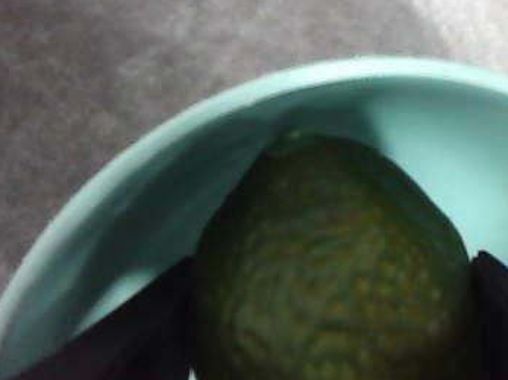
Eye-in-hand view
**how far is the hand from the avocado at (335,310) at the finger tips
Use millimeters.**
35 mm

